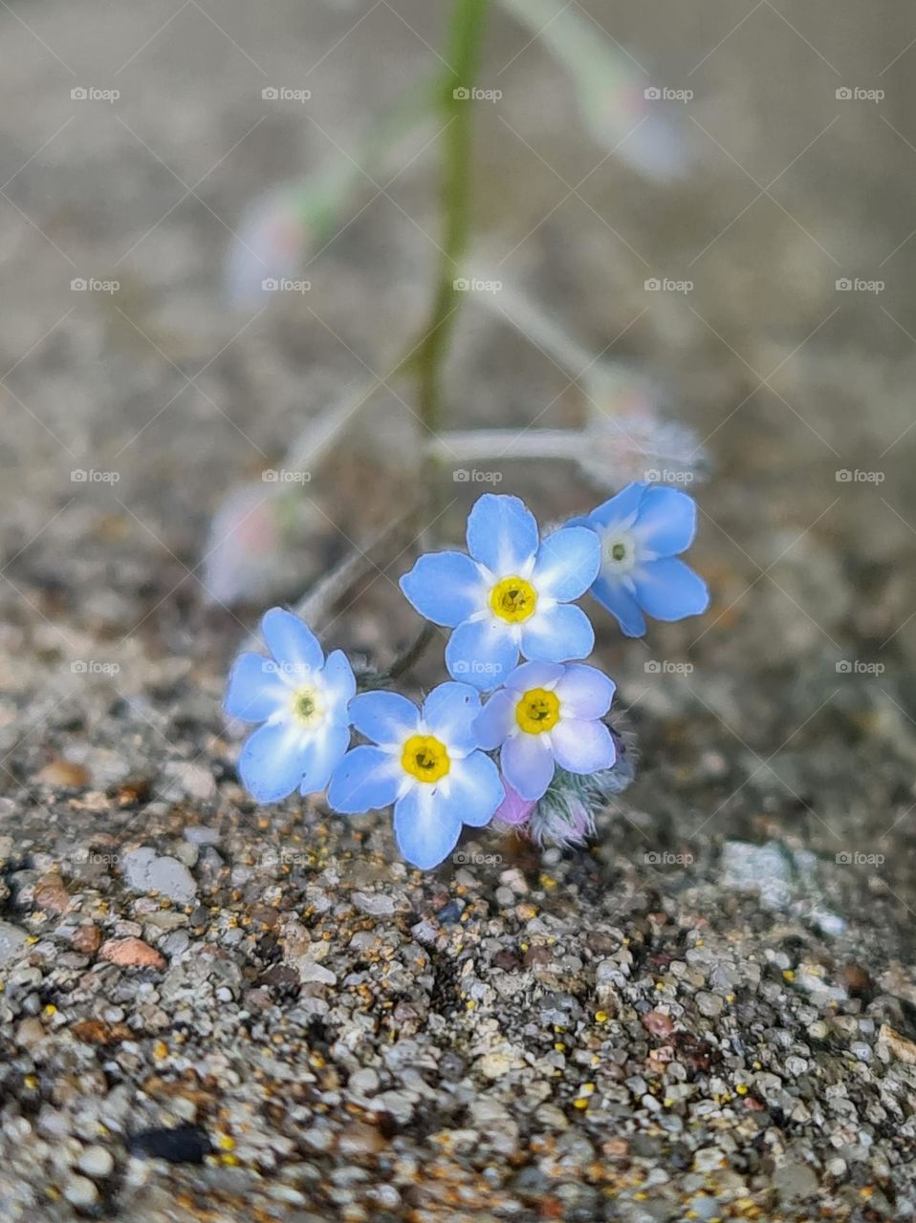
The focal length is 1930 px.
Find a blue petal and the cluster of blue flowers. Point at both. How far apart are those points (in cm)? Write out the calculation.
Blue petal: at (445, 588), depth ≈ 7.8 cm
Cluster of blue flowers: at (479, 659), depth ≈ 7.7 cm
Gap in the image plane ≈ 0.3 cm
Depth gap = 7.8 - 7.7 = 0.1 cm
Total distance = sqrt(gap in the image plane^2 + depth gap^2) = sqrt(0.3^2 + 0.1^2) = 0.3 cm
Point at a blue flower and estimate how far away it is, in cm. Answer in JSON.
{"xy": [506, 593], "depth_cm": 7.8}
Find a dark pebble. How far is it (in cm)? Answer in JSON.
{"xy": [171, 1144], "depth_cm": 7.3}
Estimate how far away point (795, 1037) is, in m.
0.079
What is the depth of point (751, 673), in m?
0.103
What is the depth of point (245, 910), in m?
0.081
